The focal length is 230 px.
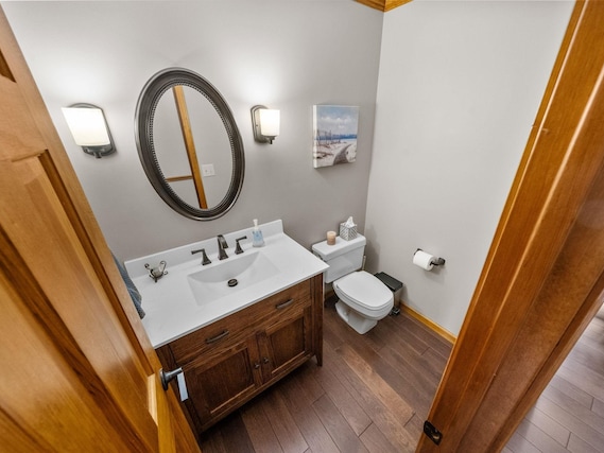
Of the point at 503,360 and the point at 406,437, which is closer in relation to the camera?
the point at 503,360

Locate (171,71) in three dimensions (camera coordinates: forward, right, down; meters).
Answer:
(1.10, -0.61, -0.73)

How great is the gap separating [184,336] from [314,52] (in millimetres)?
1707

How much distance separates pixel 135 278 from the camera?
1256 millimetres

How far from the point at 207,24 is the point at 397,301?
2288 mm

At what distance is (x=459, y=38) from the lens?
1.22 meters

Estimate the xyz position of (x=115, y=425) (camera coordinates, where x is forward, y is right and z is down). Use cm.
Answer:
(37, -29, 31)

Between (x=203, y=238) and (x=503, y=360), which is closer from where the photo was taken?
(x=503, y=360)

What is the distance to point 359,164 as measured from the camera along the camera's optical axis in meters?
1.90

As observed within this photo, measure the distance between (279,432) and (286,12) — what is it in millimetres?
2331

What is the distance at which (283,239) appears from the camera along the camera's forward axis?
1598 millimetres

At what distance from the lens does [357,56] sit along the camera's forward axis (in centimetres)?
157

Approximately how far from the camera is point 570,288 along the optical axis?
1.26 ft

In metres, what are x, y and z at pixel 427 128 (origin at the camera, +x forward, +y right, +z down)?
(1.48, 0.86, -0.66)

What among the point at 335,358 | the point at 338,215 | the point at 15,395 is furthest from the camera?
the point at 338,215

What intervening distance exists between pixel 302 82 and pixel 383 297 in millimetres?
1564

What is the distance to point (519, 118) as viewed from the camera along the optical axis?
3.58ft

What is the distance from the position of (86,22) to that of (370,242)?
7.08 ft

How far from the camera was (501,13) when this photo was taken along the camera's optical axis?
1.04m

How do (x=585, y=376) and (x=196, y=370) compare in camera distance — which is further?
(x=585, y=376)

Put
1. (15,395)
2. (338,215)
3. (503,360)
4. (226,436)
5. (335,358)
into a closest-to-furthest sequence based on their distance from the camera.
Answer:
1. (15,395)
2. (503,360)
3. (226,436)
4. (335,358)
5. (338,215)

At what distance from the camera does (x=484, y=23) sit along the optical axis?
3.63ft

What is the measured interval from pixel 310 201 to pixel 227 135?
735 millimetres
